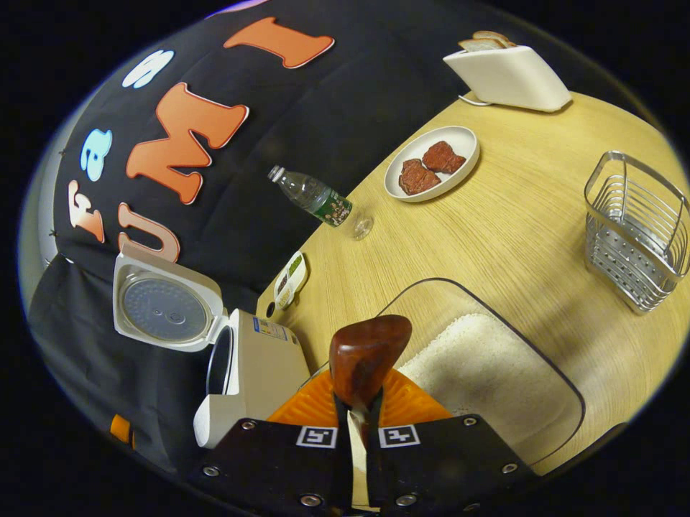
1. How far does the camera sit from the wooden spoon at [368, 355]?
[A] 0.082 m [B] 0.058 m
A
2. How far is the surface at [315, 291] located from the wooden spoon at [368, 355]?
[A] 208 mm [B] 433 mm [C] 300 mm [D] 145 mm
B
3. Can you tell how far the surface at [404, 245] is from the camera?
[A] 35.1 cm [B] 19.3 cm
A
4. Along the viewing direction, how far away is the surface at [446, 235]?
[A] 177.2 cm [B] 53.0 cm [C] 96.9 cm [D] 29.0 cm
D
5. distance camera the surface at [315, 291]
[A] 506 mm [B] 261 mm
A
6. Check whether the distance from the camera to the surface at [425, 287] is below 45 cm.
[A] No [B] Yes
B
